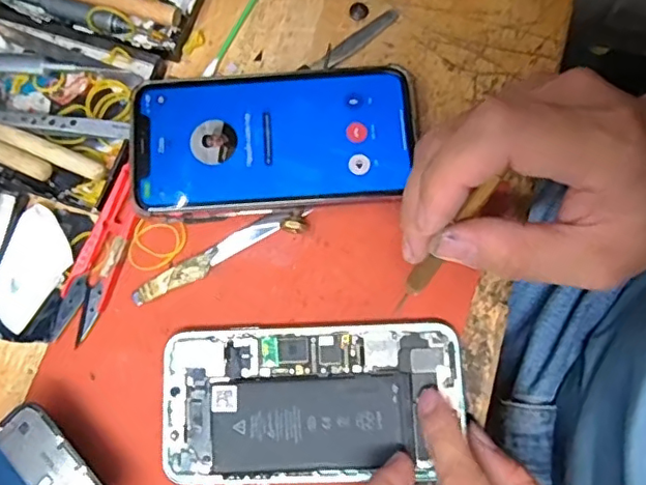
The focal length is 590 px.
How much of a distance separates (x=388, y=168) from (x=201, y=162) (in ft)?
0.320

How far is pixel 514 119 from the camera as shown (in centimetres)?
18.4

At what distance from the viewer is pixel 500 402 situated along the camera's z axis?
42.9 cm

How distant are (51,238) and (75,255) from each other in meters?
0.015

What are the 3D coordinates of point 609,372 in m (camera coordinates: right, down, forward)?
(0.176, 0.080, 0.373)

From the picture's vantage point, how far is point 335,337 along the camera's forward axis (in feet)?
0.995

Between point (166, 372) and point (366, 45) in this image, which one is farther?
point (366, 45)

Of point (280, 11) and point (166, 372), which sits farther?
point (280, 11)

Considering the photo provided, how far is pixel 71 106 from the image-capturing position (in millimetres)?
335

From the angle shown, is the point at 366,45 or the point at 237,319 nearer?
the point at 237,319

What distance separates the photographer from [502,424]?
424mm

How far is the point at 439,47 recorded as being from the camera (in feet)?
1.112

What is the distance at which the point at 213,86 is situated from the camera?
0.315 metres

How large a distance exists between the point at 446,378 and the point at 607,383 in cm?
13.6

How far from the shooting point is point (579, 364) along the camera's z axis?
0.430m

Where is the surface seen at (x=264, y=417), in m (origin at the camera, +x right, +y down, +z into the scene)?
(-0.029, 0.087, 0.297)

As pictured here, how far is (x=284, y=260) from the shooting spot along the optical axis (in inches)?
12.48

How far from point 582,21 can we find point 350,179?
32.4 centimetres

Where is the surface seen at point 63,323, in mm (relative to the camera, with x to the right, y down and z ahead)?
(-139, 44, 313)

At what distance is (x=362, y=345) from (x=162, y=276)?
11.3 cm

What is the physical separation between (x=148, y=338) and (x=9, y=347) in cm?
8.1
